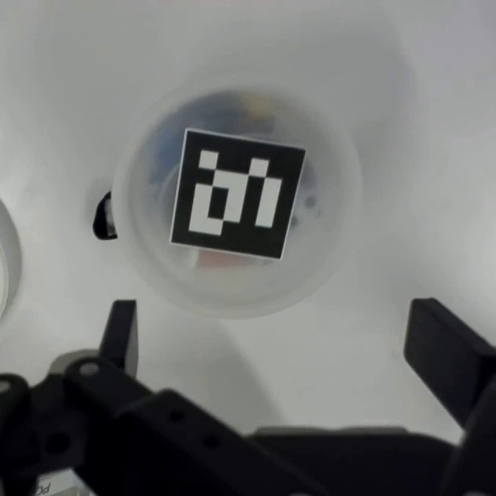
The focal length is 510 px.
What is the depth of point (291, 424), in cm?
40.3
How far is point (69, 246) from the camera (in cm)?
34.2
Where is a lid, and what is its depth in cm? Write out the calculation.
Pixel: (232, 126)
Opposite edges: (121, 161), (349, 237)
Span in pixels = sqrt((349 - 121)^2 + (237 - 161)^2) = 240 px
Actual span ≈ 12.1 cm
Depth = focal length * actual span / span in pixels = 510 * 12.1 / 240 = 25.7 cm
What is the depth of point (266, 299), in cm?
27.5
